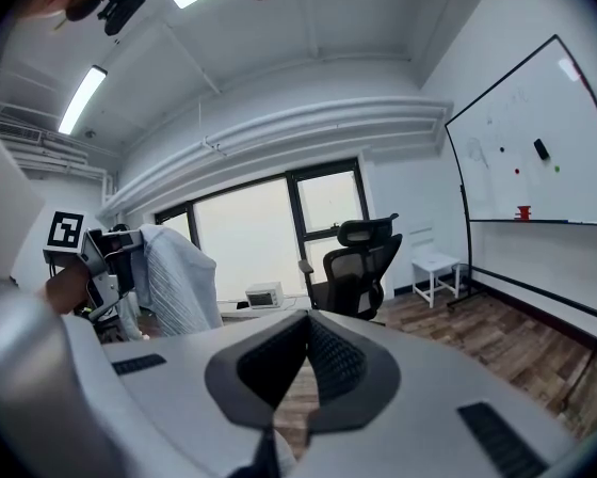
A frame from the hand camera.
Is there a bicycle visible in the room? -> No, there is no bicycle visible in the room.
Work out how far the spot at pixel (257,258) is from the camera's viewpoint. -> 2.26 meters
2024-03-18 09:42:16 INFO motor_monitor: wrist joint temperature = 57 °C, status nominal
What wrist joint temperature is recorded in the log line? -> 57 °C
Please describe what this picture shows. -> The picture shows a wide-angle view past a gripper into a white-walled room with a wood-look floor, a black office chair, a white chair, large windows and a whiteboard on a stand.
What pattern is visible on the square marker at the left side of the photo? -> A black-and-white blocky pattern
